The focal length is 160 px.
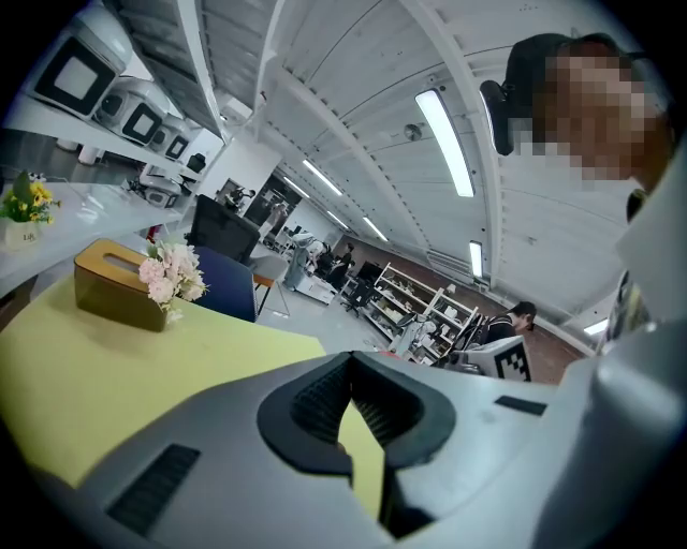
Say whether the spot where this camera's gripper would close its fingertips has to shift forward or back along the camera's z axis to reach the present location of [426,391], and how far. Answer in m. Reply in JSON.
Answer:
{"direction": "back", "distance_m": 0.053}

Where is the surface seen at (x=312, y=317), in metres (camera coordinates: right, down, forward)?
(-0.586, 0.811, 2.811)

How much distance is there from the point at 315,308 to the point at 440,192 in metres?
3.178

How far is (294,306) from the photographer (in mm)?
2750

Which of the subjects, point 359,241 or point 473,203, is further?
point 359,241

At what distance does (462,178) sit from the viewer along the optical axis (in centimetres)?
135.4

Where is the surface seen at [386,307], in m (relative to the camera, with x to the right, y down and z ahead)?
(1.208, 1.014, 4.617)

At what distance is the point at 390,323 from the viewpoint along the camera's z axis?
177.36 inches

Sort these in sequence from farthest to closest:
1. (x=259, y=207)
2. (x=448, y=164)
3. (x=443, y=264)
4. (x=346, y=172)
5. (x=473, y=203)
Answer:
(x=259, y=207), (x=443, y=264), (x=346, y=172), (x=473, y=203), (x=448, y=164)

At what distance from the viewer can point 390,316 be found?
14.561 ft

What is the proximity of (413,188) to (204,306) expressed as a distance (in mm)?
3261

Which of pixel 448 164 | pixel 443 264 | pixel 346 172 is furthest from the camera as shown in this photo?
pixel 443 264

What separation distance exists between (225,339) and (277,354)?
0.155m

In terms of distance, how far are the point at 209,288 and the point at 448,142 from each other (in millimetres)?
2025

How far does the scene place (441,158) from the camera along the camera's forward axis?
66.27 inches

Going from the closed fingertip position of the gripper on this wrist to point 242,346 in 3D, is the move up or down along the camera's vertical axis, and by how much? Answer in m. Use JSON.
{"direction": "down", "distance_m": 0.145}

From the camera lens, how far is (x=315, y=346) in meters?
0.606

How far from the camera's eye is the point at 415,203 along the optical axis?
3.038 metres

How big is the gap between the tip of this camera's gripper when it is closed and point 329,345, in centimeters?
240.2

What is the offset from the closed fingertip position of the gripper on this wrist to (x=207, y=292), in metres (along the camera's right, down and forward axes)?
(-0.565, 0.026, 0.429)

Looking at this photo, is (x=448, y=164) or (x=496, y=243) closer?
(x=448, y=164)

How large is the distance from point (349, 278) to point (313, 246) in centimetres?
191.3

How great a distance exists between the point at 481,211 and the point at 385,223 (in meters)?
2.830

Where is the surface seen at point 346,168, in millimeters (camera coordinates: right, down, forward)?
(11, -2370, 3329)

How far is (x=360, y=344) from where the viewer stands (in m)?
2.963

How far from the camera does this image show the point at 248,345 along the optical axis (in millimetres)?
389

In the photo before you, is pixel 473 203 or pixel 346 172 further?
pixel 346 172
